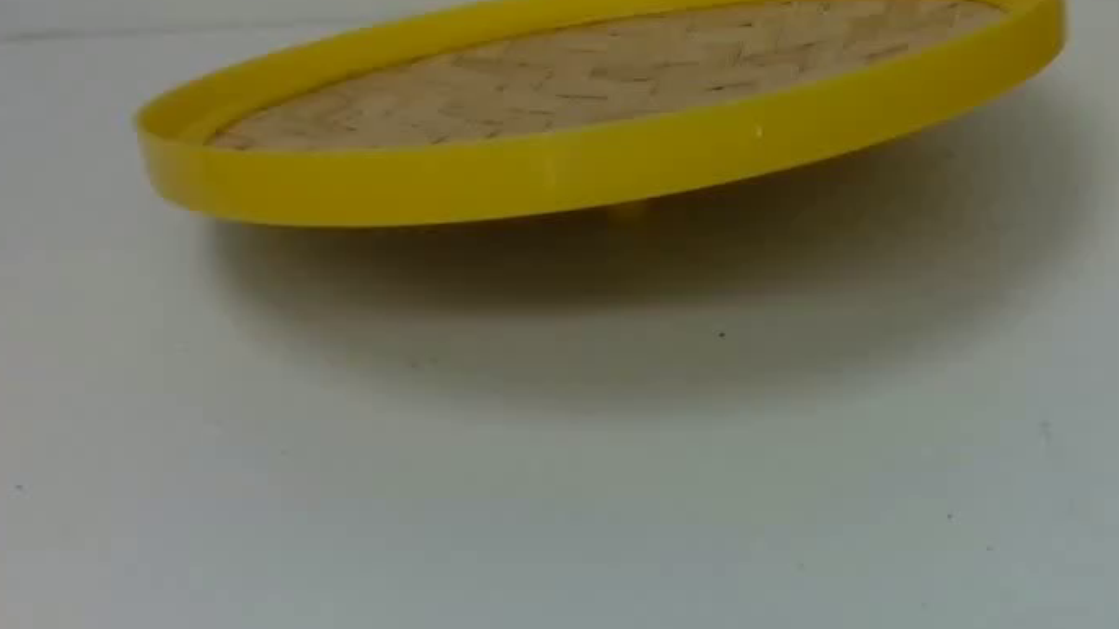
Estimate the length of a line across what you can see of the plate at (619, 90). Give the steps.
True span ≈ 23.3 cm
Edge pixels: (149, 171), (1063, 15)
Span in pixels = √((1063 - 149)² + (171 - 15)²) = 927 px
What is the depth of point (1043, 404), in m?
0.38
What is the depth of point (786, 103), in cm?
32.6
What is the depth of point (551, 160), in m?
0.32
